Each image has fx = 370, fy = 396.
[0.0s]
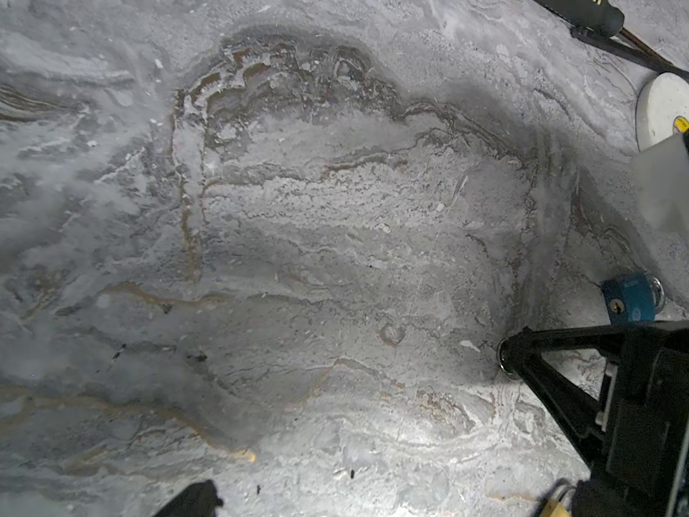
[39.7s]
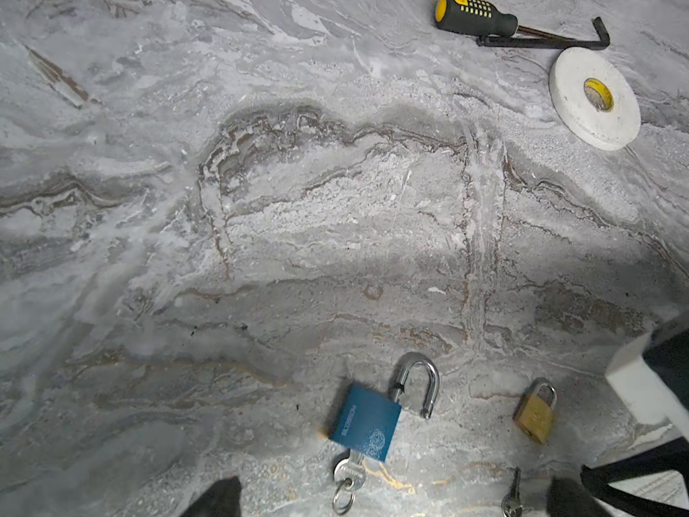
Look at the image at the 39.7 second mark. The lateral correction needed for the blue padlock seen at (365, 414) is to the left.
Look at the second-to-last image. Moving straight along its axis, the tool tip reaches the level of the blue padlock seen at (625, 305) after 6.8 inches.
